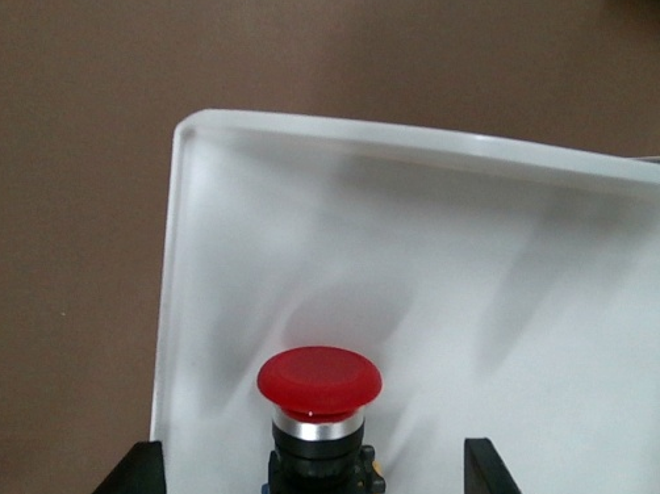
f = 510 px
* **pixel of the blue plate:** Can't see any blue plate.
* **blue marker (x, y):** No blue marker in view.
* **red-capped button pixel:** x=317, y=384
